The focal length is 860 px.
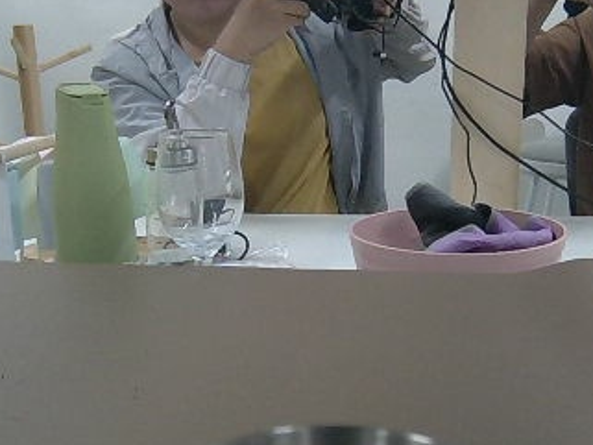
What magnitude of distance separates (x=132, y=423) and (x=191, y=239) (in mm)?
353

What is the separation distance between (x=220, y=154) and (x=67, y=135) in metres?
0.127

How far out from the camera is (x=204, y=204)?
28.41 inches

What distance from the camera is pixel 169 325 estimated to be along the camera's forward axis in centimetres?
52.7

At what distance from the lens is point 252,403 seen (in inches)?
16.16

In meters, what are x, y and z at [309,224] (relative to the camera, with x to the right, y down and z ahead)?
(0.019, 0.003, 1.272)

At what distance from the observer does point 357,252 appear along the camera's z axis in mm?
766

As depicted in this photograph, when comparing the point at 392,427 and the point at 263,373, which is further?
the point at 263,373

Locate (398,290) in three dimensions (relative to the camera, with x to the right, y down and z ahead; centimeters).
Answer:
(6.9, 4.7, 58.3)

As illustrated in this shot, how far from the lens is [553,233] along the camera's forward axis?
792 mm

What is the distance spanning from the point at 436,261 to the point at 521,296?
0.139 metres

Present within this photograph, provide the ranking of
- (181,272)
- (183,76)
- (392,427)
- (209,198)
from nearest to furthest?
(392,427) < (181,272) < (209,198) < (183,76)

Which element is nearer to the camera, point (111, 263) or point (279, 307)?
point (279, 307)

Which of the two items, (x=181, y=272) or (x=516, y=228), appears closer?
(x=181, y=272)

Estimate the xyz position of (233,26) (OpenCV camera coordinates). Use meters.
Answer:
(-0.086, -0.266, 1.208)

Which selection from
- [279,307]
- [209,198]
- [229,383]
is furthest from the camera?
[209,198]

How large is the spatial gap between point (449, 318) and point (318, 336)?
8.5 centimetres

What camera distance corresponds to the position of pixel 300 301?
565 mm

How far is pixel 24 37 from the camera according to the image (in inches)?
42.87

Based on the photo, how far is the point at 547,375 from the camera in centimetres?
43.3

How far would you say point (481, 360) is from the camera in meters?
0.455

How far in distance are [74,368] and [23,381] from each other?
28 mm

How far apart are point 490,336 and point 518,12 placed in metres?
0.758
